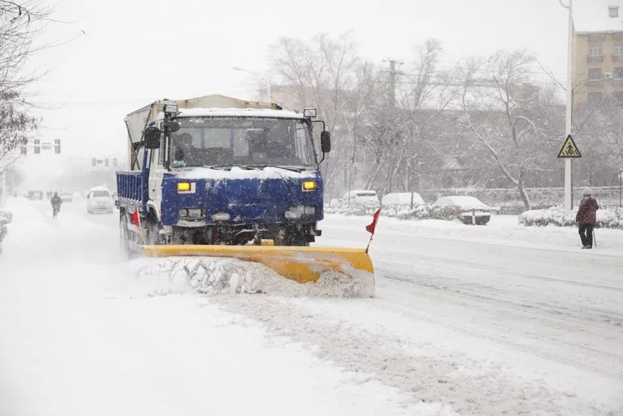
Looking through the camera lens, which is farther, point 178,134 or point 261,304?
point 178,134

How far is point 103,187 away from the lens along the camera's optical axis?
161ft

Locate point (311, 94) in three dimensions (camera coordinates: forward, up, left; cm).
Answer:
(5044, 815, 0)

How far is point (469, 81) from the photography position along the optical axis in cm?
4972

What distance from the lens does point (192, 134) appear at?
1013 centimetres

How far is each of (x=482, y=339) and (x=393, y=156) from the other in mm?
36847

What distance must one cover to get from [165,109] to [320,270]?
3.39 m

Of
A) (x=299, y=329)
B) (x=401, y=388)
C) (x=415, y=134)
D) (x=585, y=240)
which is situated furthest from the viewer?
(x=415, y=134)

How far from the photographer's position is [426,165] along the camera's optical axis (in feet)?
185

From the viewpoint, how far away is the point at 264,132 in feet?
34.3

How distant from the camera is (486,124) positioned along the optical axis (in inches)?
1987

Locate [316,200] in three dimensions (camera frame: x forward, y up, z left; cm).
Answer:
(1021, 11, -8)

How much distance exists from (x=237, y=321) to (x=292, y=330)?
0.66 metres

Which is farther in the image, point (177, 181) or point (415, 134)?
point (415, 134)

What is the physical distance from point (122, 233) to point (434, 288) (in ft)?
26.9

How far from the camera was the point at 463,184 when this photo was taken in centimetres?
6825

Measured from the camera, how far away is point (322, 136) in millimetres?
10602

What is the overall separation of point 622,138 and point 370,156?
58.8 feet

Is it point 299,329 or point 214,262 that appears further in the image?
point 214,262

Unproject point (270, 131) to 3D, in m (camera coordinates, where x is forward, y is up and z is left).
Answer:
(10.47, 1.13, 0.61)

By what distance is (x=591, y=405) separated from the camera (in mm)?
4273

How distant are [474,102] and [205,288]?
46092mm

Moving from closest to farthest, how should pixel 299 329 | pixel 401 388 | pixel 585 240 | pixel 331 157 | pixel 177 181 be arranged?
pixel 401 388 < pixel 299 329 < pixel 177 181 < pixel 585 240 < pixel 331 157
